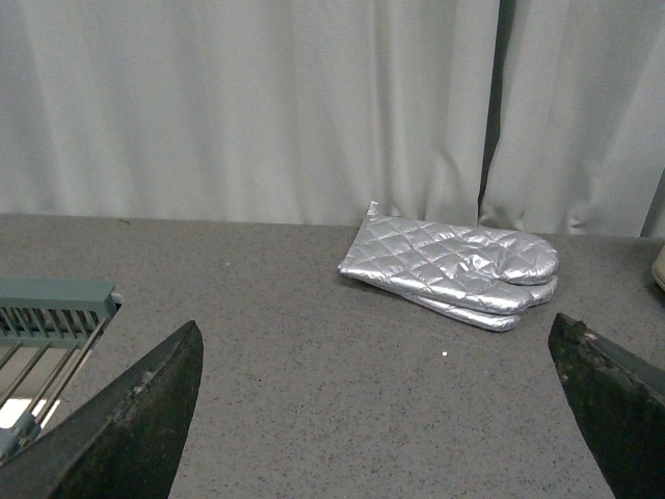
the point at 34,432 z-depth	36.5 centimetres
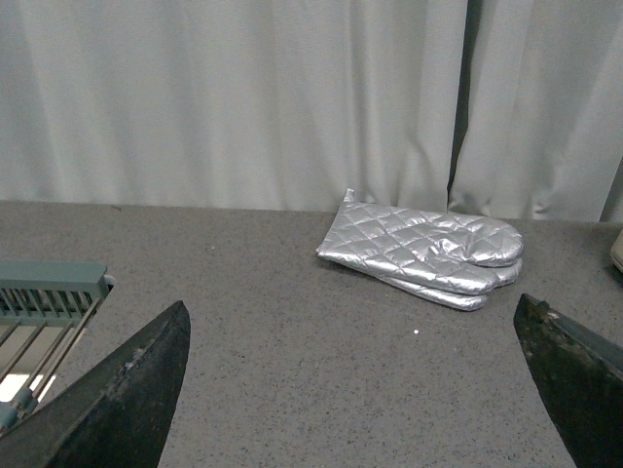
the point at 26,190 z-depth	63.8 centimetres
